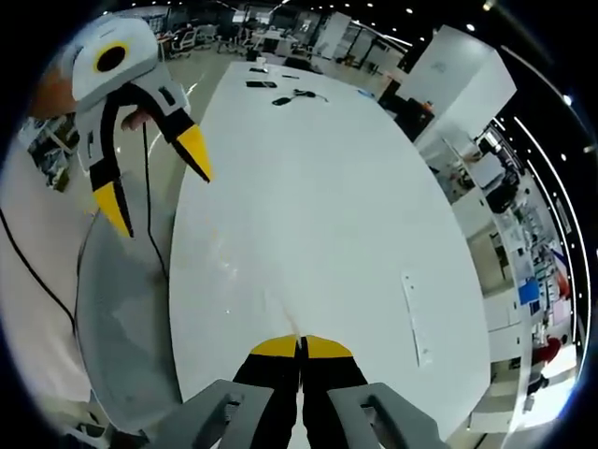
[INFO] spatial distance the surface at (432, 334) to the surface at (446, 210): 647mm
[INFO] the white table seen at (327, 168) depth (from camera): 595mm
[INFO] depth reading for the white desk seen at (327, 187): 556mm
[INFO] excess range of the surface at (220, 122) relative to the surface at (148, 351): 338mm
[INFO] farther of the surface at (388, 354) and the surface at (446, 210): The surface at (446, 210)
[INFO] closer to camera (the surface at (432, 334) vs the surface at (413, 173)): The surface at (432, 334)
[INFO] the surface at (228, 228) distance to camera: 407mm
